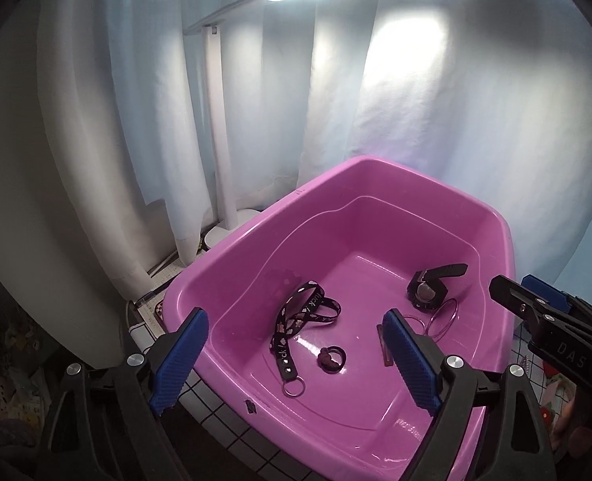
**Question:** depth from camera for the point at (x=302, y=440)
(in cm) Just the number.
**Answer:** 9.5

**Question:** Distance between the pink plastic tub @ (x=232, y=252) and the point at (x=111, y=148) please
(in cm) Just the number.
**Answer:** 26.0

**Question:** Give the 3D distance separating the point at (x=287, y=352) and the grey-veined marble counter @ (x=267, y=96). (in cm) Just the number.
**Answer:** Grey-veined marble counter not visible.

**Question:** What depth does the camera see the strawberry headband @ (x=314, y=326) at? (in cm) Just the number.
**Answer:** Not in this picture.

